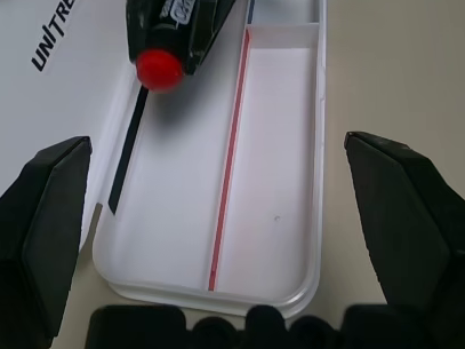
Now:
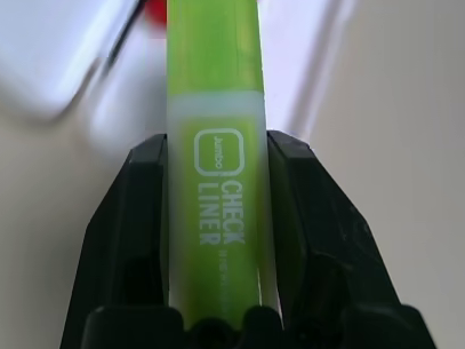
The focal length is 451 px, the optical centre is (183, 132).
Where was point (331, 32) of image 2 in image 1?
[318, 115]
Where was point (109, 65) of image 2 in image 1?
[113, 208]
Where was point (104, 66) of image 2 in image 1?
[109, 210]
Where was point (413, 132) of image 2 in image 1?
hidden
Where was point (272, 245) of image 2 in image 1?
out of view
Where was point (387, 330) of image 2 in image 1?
on the gripper
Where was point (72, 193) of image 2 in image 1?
hidden
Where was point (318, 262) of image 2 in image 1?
on the gripper
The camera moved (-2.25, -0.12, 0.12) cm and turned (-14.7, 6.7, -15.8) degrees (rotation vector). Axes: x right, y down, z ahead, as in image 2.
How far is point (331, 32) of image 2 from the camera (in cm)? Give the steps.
Same point in image 1: (318, 115)
Lens distortion: small
With the camera's turn undone = (318, 115) rotated by (14.7, -6.7, 15.8) degrees = (282, 30)
Disparity in x = 282 - 331 = -49 px
Pixels from centre = 282 - 183 = 99 px
Depth = (focal length * move right - pixels from centre * move ahead) / disparity = (451 * (-2.25) - 99 * 0.12) / (-49) = (-1014.75 - 11.88) / (-49) = -1026.63 / (-49) = 21.0 cm
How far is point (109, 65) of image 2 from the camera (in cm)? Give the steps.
Same point in image 1: (113, 208)
Lens distortion: small
With the camera's turn undone = (113, 208) rotated by (14.7, -6.7, 15.8) degrees = (56, 63)
Disparity in x = 56 - 109 = -53 px
Pixels from centre = 56 - 183 = -127 px
Depth = (focal length * move right - pixels from centre * move ahead) / disparity = (451 * (-2.25) - (-127) * 0.12) / (-53) = (-1014.75 - (-15.24)) / (-53) = -999.51 / (-53) = 18.9 cm
